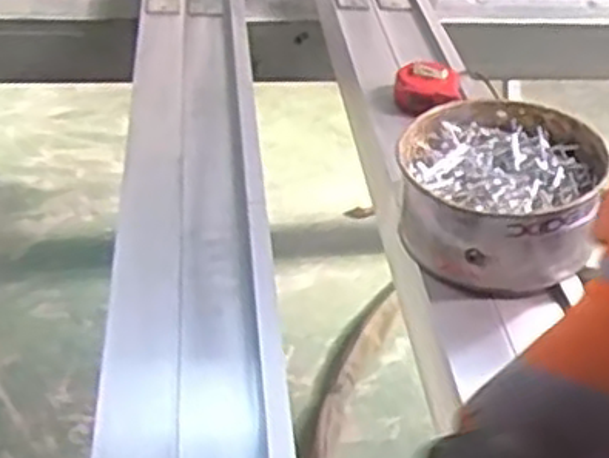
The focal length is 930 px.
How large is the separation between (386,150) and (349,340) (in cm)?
72.4

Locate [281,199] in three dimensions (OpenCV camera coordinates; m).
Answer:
(-0.046, -0.059, 1.872)

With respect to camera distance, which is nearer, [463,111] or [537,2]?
[463,111]

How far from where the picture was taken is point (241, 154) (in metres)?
0.859

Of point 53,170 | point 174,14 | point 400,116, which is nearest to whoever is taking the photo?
point 400,116

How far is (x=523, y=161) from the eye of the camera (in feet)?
2.498

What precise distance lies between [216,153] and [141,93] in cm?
20.1

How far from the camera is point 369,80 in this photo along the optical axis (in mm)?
1241

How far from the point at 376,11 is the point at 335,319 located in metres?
0.587

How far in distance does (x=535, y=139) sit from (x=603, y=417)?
52.7cm

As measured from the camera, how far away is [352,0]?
1.187 meters

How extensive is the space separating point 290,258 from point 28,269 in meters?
0.460

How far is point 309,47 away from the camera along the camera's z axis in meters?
1.366

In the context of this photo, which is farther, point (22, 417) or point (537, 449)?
point (22, 417)

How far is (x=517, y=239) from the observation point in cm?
68.2

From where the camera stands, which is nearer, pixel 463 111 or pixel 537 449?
pixel 537 449

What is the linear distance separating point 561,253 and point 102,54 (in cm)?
81.1

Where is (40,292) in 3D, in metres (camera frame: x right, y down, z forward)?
(-0.443, 0.106, 1.602)

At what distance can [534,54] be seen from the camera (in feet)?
4.707

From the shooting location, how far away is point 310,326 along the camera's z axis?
1.563 m

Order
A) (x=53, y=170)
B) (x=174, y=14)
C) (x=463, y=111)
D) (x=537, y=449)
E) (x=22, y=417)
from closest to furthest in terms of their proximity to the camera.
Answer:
(x=537, y=449) < (x=463, y=111) < (x=174, y=14) < (x=22, y=417) < (x=53, y=170)

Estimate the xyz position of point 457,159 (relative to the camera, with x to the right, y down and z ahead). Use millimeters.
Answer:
(127, -58, 767)

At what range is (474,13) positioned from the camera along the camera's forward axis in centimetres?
140.1
